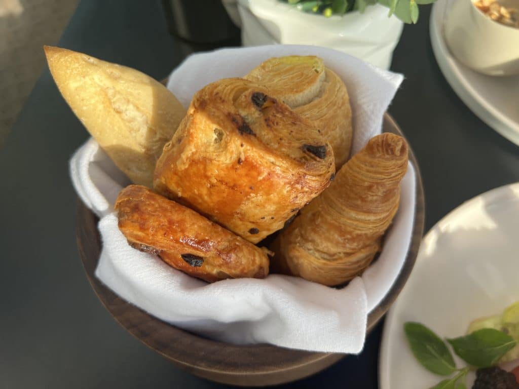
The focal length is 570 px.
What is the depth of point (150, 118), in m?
0.349
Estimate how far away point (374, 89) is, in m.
0.360
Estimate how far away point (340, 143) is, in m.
0.354
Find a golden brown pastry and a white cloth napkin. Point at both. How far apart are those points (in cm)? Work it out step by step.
Golden brown pastry: pixel (244, 159), depth ~ 28.7 cm
White cloth napkin: pixel (252, 297), depth ~ 30.1 cm
Gap in the image plane ~ 7.1 cm
Depth gap = 30.1 - 28.7 = 1.4 cm
Distance = sqrt(gap in the image plane**2 + depth gap**2) = sqrt(7.1**2 + 1.4**2) = 7.2 cm
